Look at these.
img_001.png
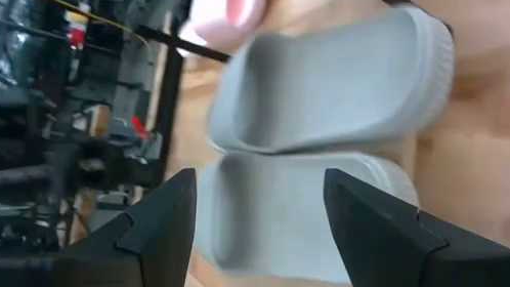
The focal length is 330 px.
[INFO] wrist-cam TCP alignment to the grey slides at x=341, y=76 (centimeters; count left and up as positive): [-6.0, +0.8]
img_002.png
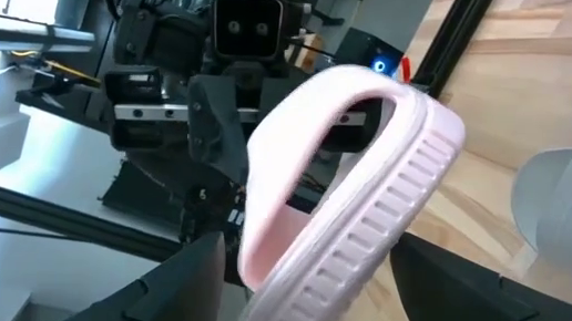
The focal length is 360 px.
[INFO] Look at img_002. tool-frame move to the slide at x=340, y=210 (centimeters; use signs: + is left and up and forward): [-0.5, +1.6, -1.0]
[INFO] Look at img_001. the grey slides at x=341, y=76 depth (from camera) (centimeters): 22.2
